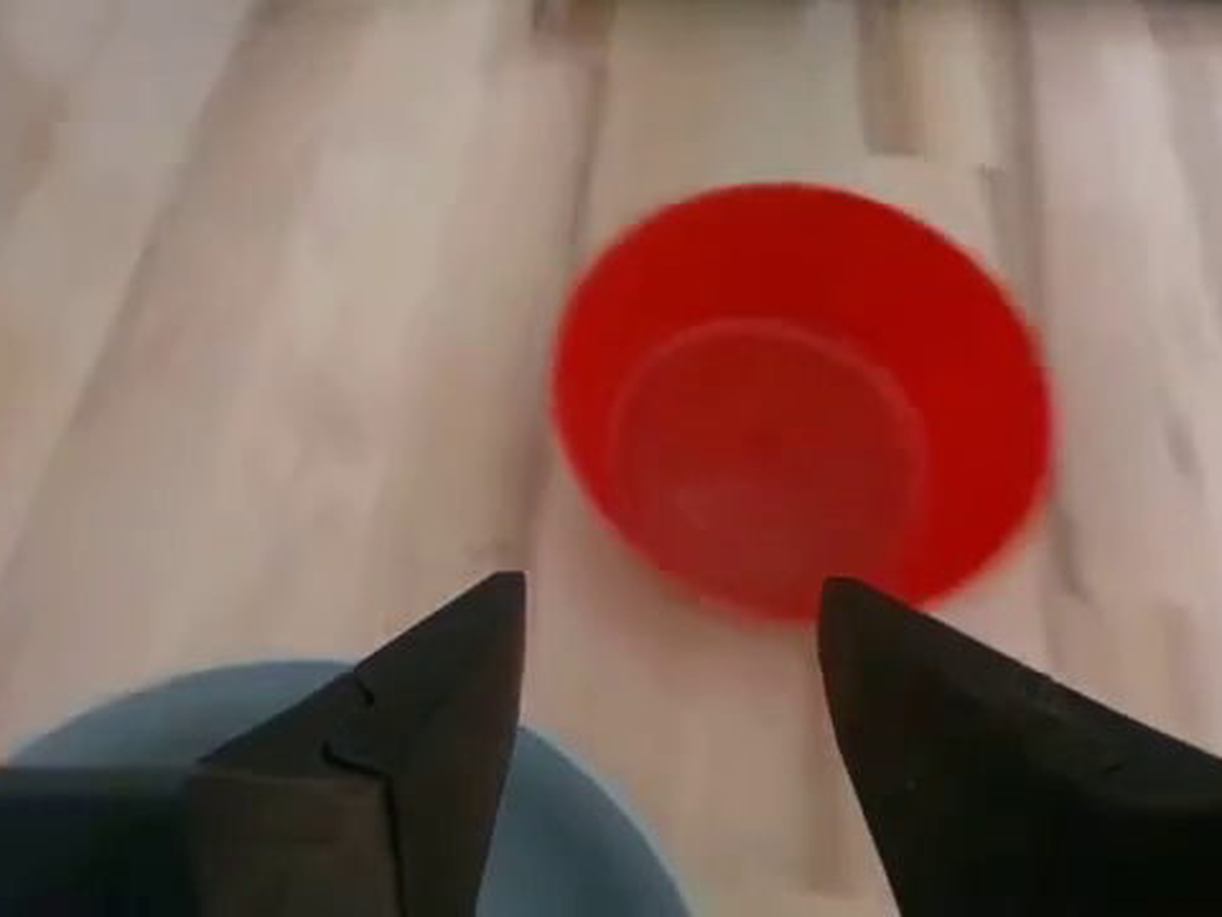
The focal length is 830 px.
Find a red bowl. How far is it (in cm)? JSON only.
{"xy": [803, 393], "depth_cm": 24.1}
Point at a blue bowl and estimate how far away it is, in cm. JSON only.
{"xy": [576, 864], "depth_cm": 14.6}
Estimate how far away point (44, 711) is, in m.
0.20
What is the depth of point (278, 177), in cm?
27.7
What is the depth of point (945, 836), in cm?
7.5
